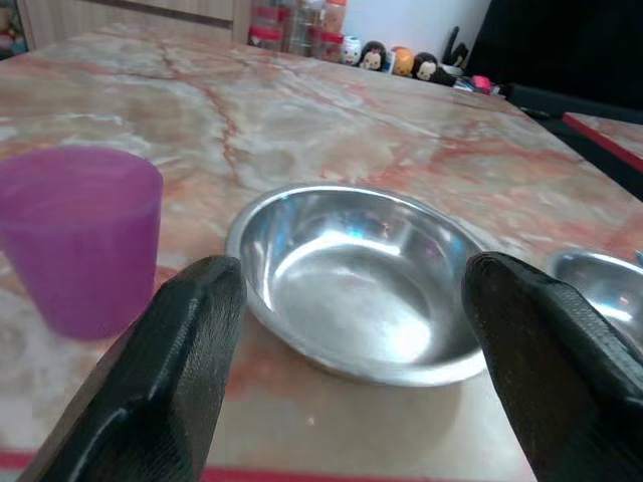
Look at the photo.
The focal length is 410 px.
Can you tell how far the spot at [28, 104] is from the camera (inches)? 17.1
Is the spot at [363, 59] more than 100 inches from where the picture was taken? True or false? False.
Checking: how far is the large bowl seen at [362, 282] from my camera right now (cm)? 28.6
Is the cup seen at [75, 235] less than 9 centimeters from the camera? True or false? False.
